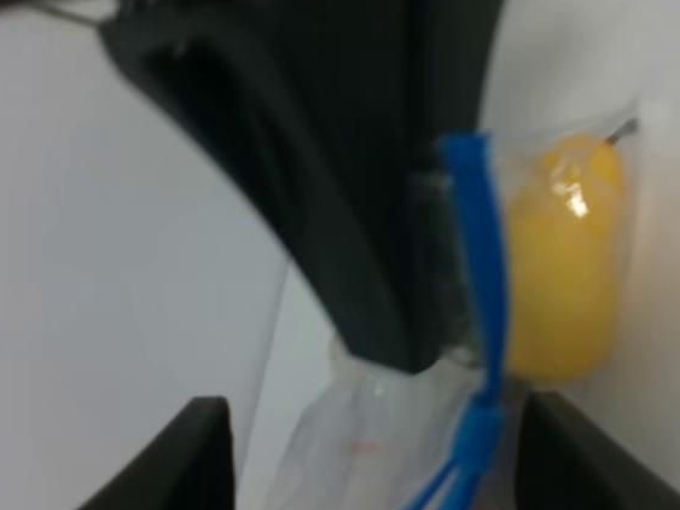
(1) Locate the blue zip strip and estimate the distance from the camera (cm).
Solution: (475, 251), 11.2 cm
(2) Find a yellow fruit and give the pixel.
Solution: (563, 265)
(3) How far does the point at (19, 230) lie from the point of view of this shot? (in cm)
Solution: 42.5 cm
